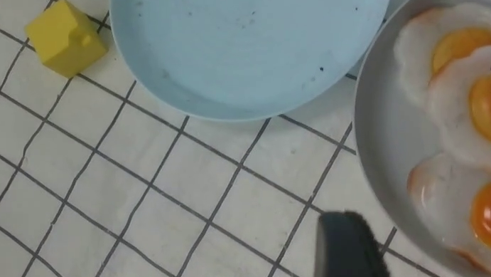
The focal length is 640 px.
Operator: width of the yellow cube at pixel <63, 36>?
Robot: 4.3cm
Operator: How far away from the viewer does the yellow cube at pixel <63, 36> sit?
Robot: 43.2cm
